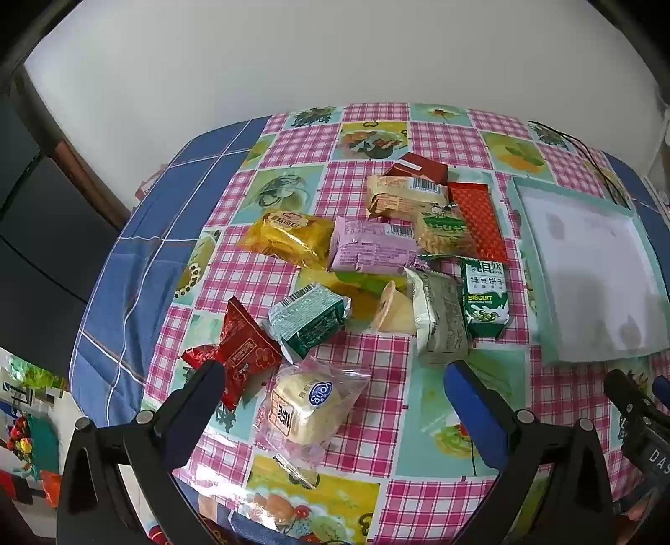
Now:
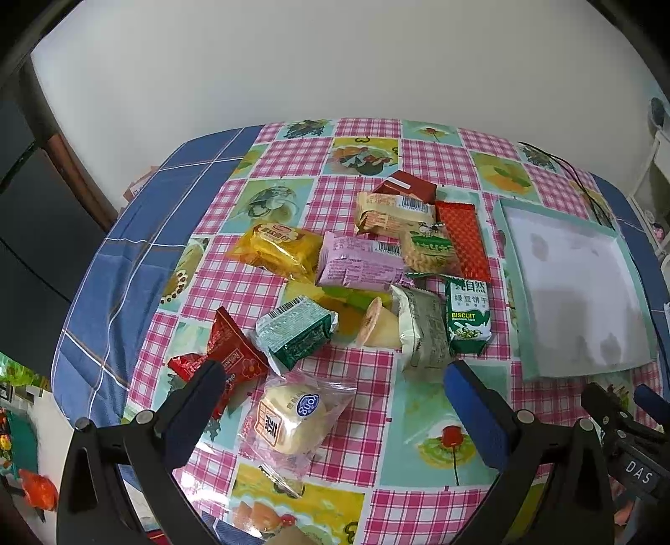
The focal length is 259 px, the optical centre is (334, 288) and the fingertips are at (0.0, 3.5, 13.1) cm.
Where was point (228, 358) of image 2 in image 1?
[241, 348]
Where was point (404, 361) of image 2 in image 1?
[420, 346]
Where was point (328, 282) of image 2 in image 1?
[341, 268]
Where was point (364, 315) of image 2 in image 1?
[379, 299]
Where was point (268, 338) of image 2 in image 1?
[281, 327]
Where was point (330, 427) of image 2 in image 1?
[344, 415]
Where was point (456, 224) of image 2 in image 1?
[470, 205]
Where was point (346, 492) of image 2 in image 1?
[361, 483]
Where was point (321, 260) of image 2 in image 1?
[332, 246]
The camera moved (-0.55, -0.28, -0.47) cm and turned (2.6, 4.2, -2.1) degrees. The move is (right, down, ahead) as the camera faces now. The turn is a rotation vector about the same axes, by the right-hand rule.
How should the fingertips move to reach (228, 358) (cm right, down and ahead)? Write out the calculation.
In image 1: (241, 348)
Lens distortion: too large to triangulate
Depth ≈ 19.9 cm
Right of the camera ≈ -8.9 cm
Down from the camera ≈ 5.9 cm
Offset = (right, down, depth) − fingertips = (-8.9, 5.9, 19.9) − (0.0, 3.5, 13.1) = (-8.9, 2.4, 6.8) cm
Between the fingers? no
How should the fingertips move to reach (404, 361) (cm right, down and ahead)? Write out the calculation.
In image 1: (420, 346)
Lens distortion: small
Without the rotation = (420, 346) rotated by (-2.6, -4.2, 2.1) degrees = (398, 360)
Disparity in x = 398 − 404 = -6 px, too small to triangulate
Depth ≈ 18.2 cm
Right of the camera ≈ 5.3 cm
Down from the camera ≈ 5.4 cm
Offset = (right, down, depth) − fingertips = (5.3, 5.4, 18.2) − (0.0, 3.5, 13.1) = (5.3, 1.9, 5.1) cm
Between the fingers? no
